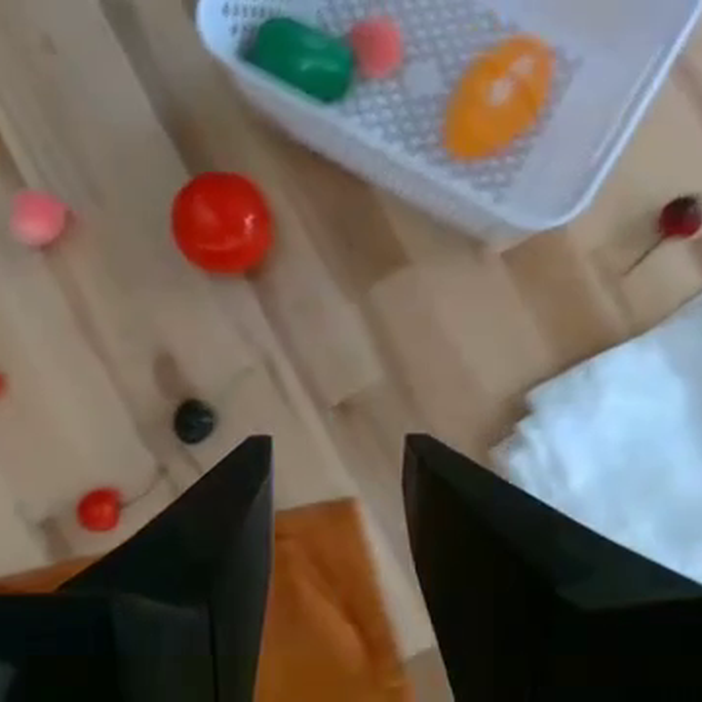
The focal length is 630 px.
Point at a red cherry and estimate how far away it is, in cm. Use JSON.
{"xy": [100, 507], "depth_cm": 34.9}
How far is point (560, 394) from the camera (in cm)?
33.7
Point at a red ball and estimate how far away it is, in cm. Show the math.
Pixel: (221, 213)
Edge pixels: (221, 172), (221, 272)
Apparent size = 272 - 172 = 100 px
Real size ~ 5.1 cm
Depth = focal length * real size / apparent size = 630 * 5.1 / 100 = 32.1 cm
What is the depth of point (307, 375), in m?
0.359
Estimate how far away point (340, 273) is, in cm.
35.9
